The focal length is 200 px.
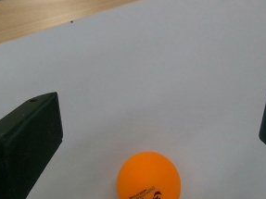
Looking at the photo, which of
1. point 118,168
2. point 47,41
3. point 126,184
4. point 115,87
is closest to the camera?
point 126,184

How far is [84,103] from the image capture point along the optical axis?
0.176m

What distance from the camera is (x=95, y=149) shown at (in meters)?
0.157

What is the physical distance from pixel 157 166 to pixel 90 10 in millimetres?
236

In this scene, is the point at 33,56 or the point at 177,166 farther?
the point at 33,56

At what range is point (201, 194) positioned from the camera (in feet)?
0.480

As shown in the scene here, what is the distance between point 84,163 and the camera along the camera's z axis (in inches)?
5.96

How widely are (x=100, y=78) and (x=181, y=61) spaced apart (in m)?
0.087

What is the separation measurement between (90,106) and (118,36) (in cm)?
9.1

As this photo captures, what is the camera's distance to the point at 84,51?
207mm

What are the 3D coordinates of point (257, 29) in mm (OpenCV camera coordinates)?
(159, -90, 250)

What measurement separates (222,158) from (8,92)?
188mm

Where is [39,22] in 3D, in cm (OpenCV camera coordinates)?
(-11.7, -9.6, 25.3)

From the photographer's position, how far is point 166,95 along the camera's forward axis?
0.615 feet

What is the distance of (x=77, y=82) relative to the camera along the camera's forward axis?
0.187m

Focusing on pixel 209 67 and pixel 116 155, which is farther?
pixel 209 67

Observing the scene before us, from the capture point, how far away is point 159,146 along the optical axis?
0.162m
